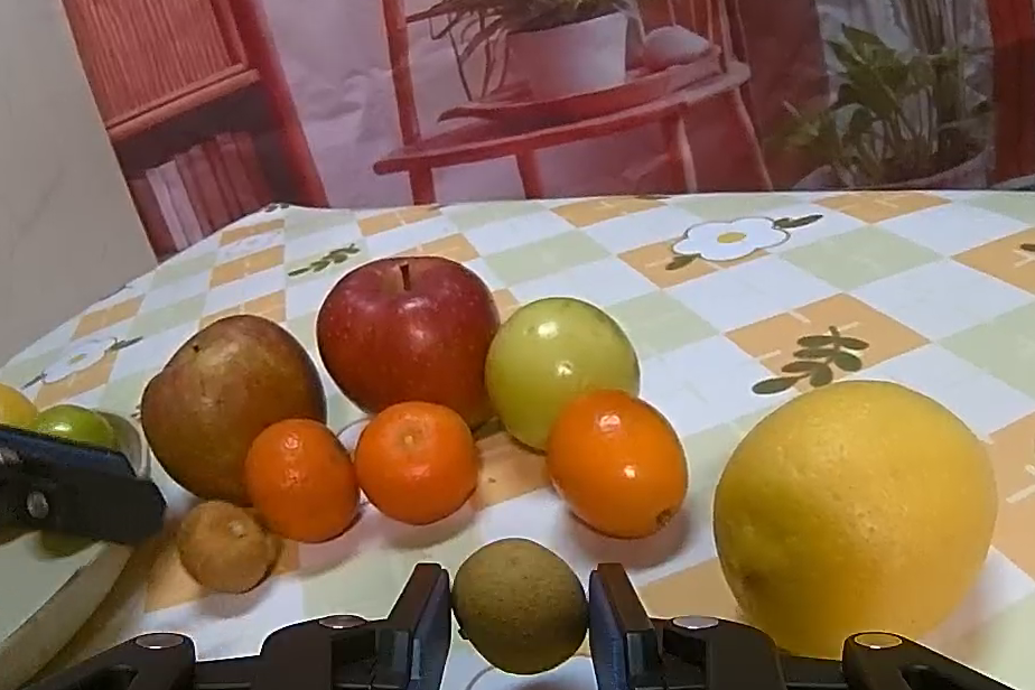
Operator: Given that the lemon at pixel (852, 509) won't move, must the green fruit at pixel (516, 595) go left or right to reach it?
(1) left (2) right
Robot: 2
Operator: Toward which side of the frame must the green fruit at pixel (516, 595) be moved to get to the small brown fruit at pixel (224, 549)? Pick left or right.
(1) left (2) right
Robot: 1
Operator: Is the green fruit at pixel (516, 595) too wide to go between the gripper's fingers at their full opening of 6cm?
(1) Yes (2) No
Robot: 2
Operator: In this wrist-camera image, is the small brown fruit at pixel (224, 549) closer to the camera than the green fruit at pixel (516, 595) or farther from it?
(1) closer (2) farther
Robot: 2
Operator: If someone dragged the small brown fruit at pixel (224, 549) to the lemon, would that drag bring the object closer to the camera or farther from it?
(1) closer (2) farther
Robot: 1
